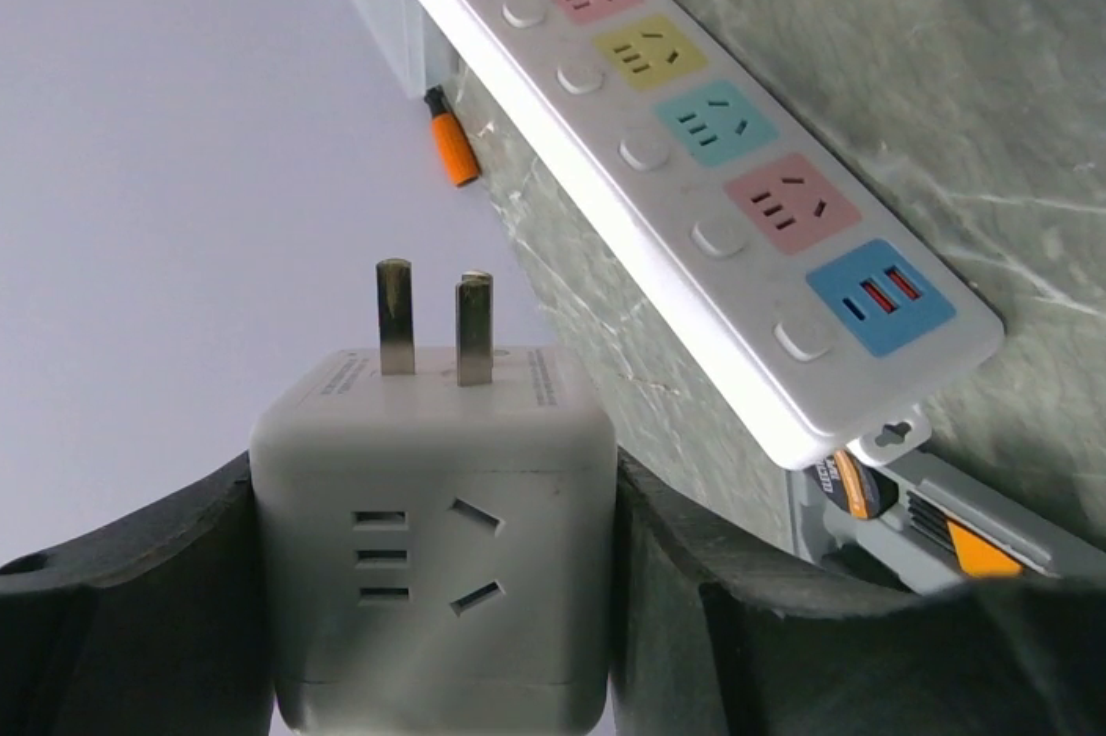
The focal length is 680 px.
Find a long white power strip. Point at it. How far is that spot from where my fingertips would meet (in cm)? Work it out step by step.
Where the fingertips would meet: at (452, 443), depth ~ 14.9 cm
Long white power strip: at (822, 316), depth ~ 20.5 cm
Forward = object depth - fingertip depth = 20.5 - 14.9 = 5.6 cm
Right of the fingertips ~ 11.0 cm
Down from the fingertips ~ -3.2 cm
Straight-line distance = sqrt(forward**2 + right**2 + down**2) = sqrt(5.6**2 + 11.0**2 + (-3.2)**2) = 12.8 cm
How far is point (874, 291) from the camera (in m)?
0.21
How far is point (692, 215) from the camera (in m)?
0.22
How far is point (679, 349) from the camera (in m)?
0.42
